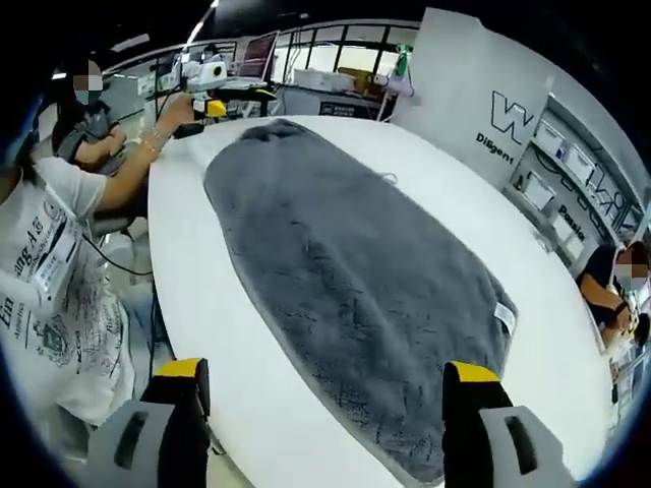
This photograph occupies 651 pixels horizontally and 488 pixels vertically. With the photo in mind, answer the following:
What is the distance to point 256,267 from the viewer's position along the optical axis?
211 millimetres

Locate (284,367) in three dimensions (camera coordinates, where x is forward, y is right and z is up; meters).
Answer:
(0.160, -0.035, -0.087)

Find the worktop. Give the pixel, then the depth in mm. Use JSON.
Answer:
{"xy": [234, 336], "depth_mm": 167}

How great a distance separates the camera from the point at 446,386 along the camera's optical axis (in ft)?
0.271

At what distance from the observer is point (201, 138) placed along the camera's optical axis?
433 millimetres

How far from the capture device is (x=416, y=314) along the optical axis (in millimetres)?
211

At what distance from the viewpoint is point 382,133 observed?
745 millimetres

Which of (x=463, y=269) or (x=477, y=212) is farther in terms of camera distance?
(x=477, y=212)

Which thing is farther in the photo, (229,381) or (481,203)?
(481,203)

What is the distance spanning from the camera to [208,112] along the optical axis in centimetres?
25.0

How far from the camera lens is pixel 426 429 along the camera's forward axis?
0.131 metres

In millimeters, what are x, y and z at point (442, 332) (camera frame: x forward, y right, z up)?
(201, 127, -78)

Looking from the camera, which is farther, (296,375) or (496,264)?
(496,264)

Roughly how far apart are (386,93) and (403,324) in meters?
2.600

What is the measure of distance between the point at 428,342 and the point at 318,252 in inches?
6.05

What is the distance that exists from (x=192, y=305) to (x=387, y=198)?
1.095 feet

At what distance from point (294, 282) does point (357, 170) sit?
0.996ft

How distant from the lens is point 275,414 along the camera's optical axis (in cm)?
13.2
